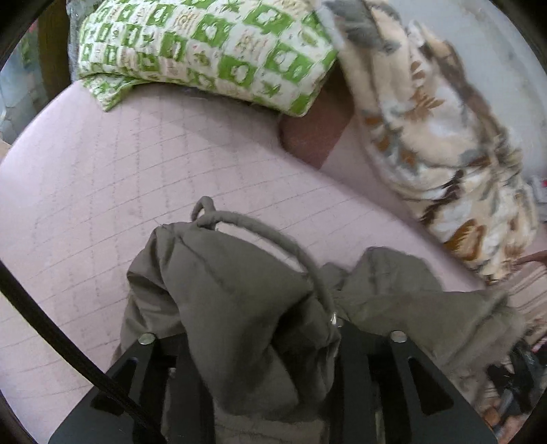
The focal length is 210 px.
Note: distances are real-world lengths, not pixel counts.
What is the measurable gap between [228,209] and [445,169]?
37.2cm

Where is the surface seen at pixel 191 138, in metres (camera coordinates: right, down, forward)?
(-0.116, -0.129, 0.267)

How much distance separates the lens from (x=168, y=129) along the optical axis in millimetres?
258

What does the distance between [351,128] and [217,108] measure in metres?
0.221

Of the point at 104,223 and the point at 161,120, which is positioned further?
the point at 161,120

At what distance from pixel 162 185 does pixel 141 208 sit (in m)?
0.040

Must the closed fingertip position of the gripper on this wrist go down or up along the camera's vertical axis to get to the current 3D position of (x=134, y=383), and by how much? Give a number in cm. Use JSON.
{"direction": "down", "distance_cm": 1.7}

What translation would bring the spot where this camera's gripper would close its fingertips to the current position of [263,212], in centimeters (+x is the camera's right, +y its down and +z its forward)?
(-1.2, -5.5, 13.7)

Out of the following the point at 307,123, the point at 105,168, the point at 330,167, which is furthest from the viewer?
the point at 330,167

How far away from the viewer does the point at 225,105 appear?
1.018 ft

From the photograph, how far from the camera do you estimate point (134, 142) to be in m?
0.233

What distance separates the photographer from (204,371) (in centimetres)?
6.1

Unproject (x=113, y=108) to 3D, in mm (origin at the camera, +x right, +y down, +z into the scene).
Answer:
(-270, -204, 236)

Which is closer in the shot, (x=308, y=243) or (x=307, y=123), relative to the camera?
(x=308, y=243)

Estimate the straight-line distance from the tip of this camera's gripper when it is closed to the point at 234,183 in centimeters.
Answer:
17.4

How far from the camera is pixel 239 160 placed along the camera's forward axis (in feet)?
0.941

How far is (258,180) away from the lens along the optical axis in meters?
0.286

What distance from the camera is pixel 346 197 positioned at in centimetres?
34.3

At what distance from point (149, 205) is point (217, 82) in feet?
0.572

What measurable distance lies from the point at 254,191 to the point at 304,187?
3.23 inches

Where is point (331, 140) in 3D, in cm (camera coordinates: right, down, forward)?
(9.8, -14.7, 31.9)

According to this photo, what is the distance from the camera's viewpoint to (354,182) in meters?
0.357

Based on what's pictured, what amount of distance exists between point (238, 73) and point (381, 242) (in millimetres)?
335

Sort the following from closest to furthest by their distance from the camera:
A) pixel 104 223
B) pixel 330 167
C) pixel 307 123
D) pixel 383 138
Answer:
pixel 104 223 < pixel 383 138 < pixel 307 123 < pixel 330 167

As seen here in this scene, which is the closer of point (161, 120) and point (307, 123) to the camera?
point (161, 120)

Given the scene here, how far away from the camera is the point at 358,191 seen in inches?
14.35

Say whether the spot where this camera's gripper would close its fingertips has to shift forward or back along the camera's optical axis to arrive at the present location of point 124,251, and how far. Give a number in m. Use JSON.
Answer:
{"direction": "forward", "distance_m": 0.055}
